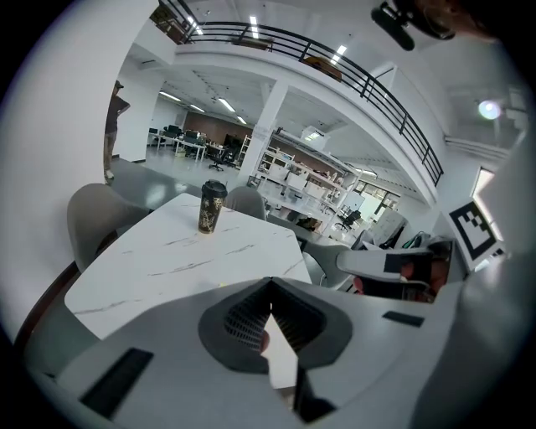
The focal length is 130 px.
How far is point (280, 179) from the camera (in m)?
2.359
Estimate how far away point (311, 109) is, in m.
2.372
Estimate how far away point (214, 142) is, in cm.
499.2
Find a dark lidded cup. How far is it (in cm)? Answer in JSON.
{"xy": [213, 205], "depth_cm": 40.1}
